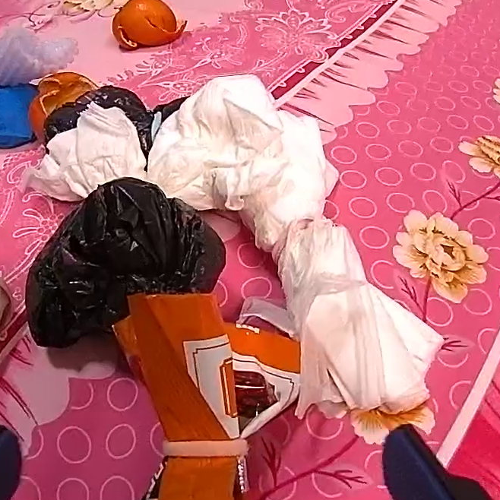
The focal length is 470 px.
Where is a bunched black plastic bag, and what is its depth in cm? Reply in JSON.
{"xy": [117, 261], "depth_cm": 16.7}
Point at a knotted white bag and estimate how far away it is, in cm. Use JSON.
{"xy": [254, 162], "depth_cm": 19.4}
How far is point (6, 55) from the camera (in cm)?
28.0
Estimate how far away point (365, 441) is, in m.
0.166
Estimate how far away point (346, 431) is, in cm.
16.9
